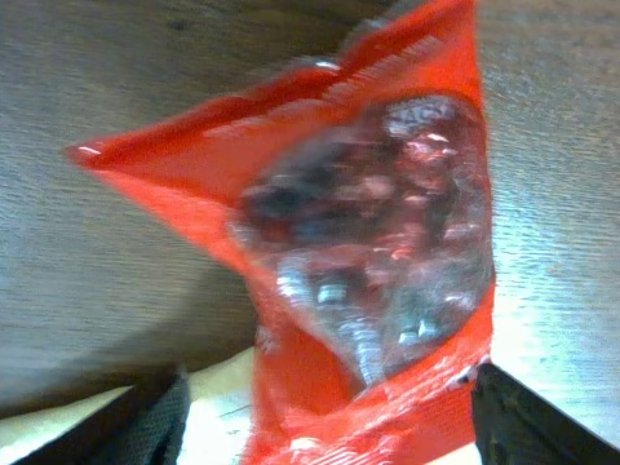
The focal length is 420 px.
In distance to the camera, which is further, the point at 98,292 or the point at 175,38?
the point at 98,292

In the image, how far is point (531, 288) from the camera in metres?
0.166

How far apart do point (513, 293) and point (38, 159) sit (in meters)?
0.182

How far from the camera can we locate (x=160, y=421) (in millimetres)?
81

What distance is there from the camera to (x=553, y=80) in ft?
0.426

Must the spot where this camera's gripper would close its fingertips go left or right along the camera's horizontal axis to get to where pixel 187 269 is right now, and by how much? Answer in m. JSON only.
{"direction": "left", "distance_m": 0.050}

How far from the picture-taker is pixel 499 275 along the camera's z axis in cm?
16.3

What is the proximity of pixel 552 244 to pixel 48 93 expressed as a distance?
0.182 meters

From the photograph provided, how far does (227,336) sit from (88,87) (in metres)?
0.104

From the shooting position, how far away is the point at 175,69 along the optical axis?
0.129 meters

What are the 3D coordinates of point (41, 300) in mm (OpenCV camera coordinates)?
(-104, 26, 167)

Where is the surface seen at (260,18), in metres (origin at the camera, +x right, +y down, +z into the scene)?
(-0.014, -0.063, 0.123)

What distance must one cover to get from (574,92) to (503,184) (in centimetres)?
3.6

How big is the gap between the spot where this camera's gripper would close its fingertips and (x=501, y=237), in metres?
0.097

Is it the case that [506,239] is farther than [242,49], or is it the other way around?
[506,239]

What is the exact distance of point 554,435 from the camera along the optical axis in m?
0.061

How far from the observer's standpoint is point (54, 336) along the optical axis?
176mm

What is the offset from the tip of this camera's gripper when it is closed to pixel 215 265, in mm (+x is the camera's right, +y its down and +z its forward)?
(-40, -22, 66)

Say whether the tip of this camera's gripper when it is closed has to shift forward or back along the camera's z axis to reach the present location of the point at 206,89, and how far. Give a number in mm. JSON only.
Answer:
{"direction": "forward", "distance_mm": 37}

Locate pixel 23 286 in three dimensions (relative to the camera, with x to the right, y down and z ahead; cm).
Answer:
(-10.9, 2.1, 16.4)

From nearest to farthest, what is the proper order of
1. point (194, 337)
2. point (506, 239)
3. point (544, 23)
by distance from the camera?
point (544, 23)
point (506, 239)
point (194, 337)

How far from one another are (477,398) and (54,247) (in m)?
0.149

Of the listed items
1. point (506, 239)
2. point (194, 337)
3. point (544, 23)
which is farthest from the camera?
point (194, 337)

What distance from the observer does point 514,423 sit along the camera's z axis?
0.072 metres

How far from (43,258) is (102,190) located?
0.039 meters

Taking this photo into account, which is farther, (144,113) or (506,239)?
(506,239)

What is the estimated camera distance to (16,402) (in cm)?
19.2
